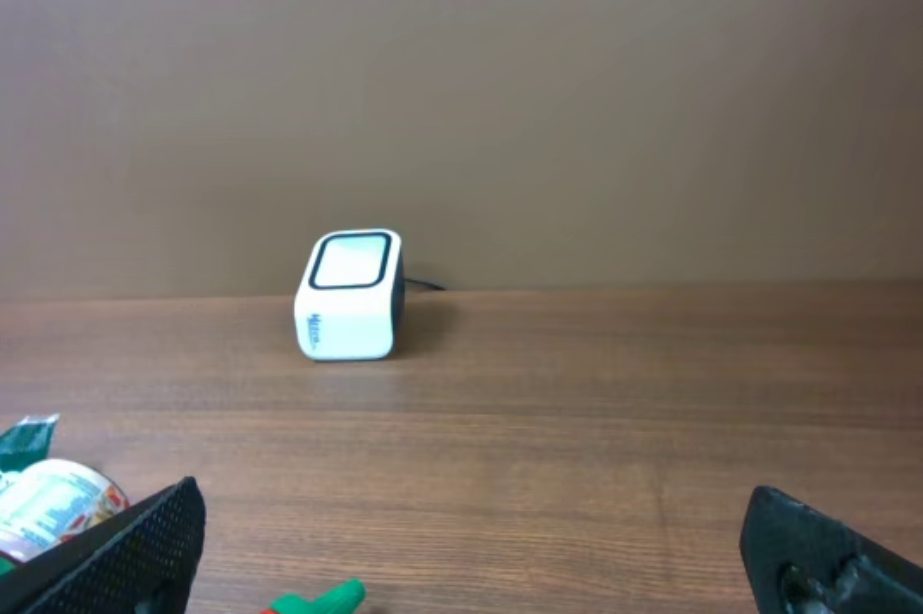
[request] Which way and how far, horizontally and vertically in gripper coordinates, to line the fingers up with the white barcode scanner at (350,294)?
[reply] Left by 11 cm / down by 13 cm.
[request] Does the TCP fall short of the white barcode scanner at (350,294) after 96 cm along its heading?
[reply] No.
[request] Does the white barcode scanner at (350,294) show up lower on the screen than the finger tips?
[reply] No.
